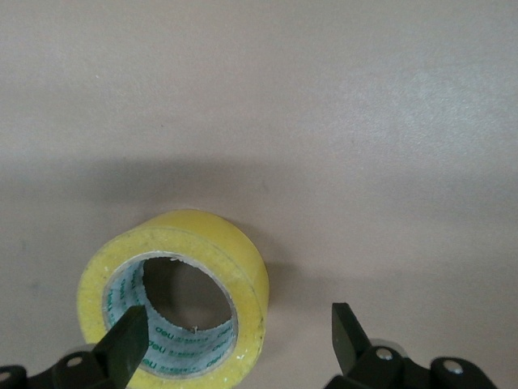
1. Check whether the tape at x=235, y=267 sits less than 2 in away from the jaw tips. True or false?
True
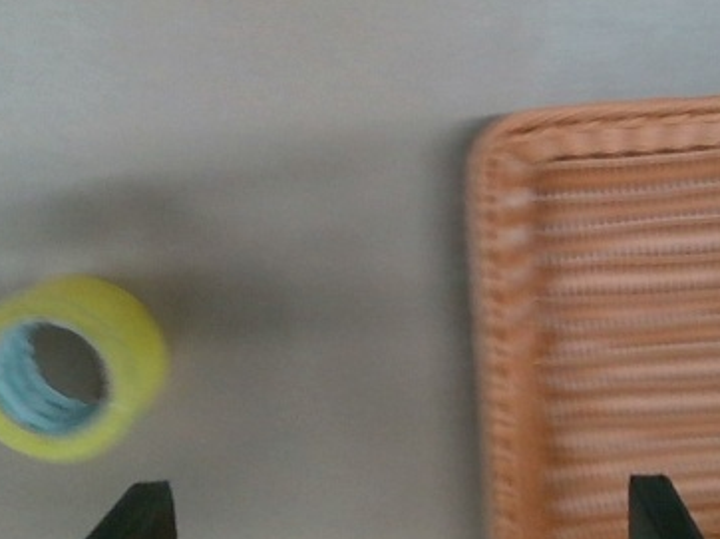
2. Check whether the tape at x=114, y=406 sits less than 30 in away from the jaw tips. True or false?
True
